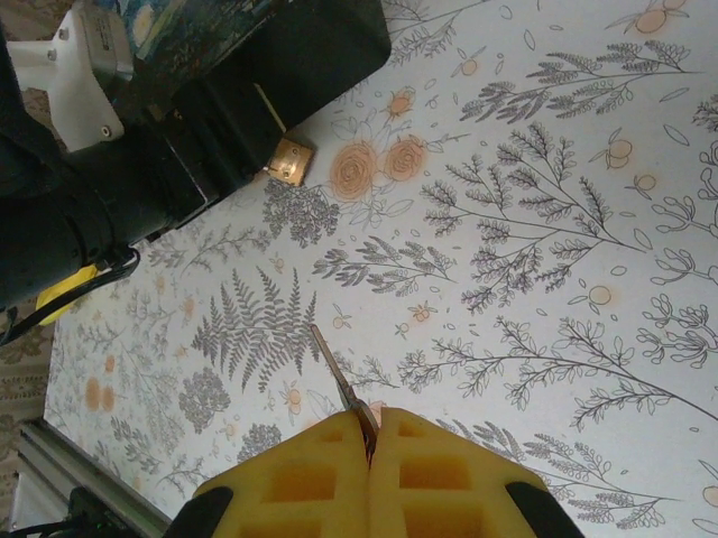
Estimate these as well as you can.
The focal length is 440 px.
Operator: Is the spot at pixel (x=595, y=346) more remote from the camera than the spot at pixel (x=502, y=222)?
[A] Yes [B] No
Robot: B
Operator: Is the spot at pixel (x=148, y=101) more remote from the camera than the spot at pixel (x=467, y=38)?
[A] No [B] Yes
Robot: B
Operator: Is the spot at pixel (x=447, y=299) more remote from the camera than the spot at pixel (x=230, y=499)?
[A] No [B] Yes
Robot: B
Operator: Need depth of the spot at pixel (x=126, y=427) from the camera.
[A] 458 millimeters [B] 214 millimeters
Robot: A
Operator: Next, the distance between the spot at pixel (x=148, y=101) and the spot at pixel (x=126, y=427).
[A] 156 millimeters [B] 1578 millimeters [C] 730 millimeters [D] 337 millimeters
Robot: D
